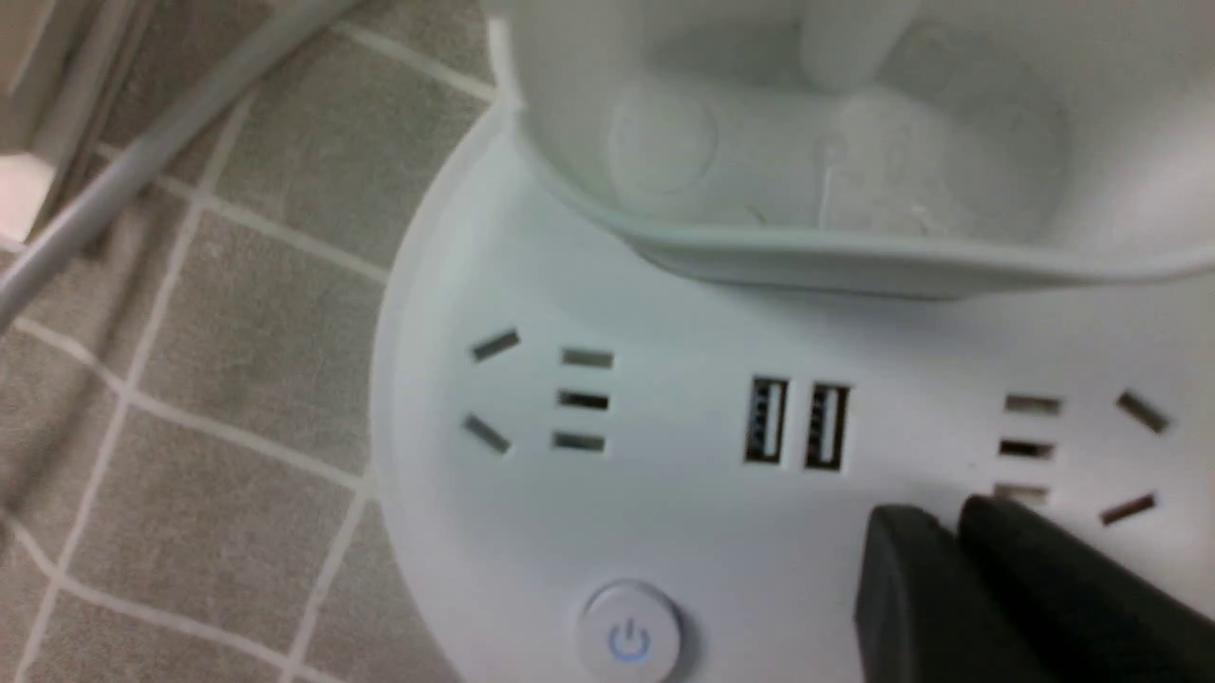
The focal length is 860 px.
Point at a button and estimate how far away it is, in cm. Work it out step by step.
Pixel: (630, 619)
Edges: (578, 631), (680, 631)
Apparent size = 680 − 578 = 102 px
Physical size ≈ 1.4 cm
Depth = focal length × physical size / apparent size = 860 × 1.4 / 102 = 11.8 cm
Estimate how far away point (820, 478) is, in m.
0.119
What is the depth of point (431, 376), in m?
0.123
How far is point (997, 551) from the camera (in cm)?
10.5
